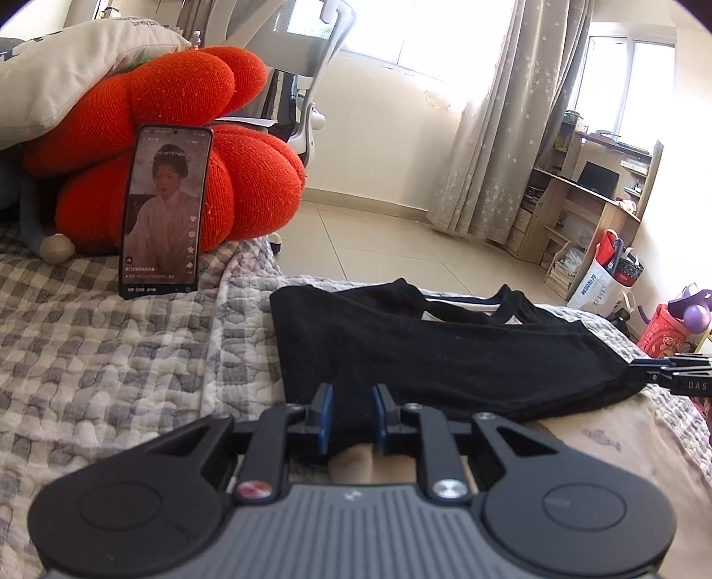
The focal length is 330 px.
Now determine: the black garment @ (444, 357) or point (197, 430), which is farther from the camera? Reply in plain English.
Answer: The black garment @ (444, 357) is more distant.
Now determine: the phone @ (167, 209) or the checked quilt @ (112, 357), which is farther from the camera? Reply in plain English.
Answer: The phone is more distant.
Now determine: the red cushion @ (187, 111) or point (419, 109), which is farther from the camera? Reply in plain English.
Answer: Point (419, 109) is more distant.
